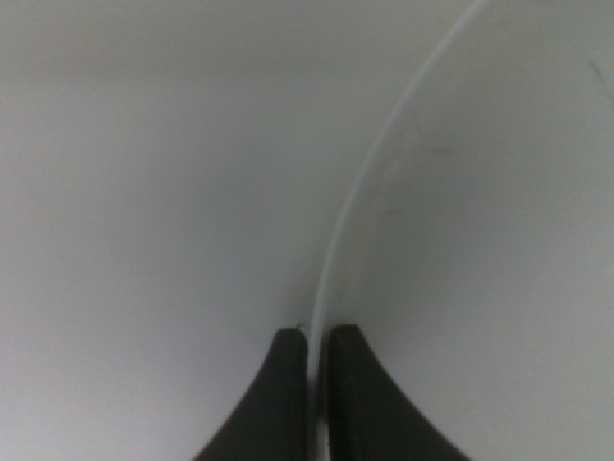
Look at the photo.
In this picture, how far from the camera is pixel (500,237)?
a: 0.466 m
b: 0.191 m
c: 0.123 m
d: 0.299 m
c: 0.123 m
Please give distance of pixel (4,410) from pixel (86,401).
0.016 m.
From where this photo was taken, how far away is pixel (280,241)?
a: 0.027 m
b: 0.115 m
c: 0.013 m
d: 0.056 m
b: 0.115 m
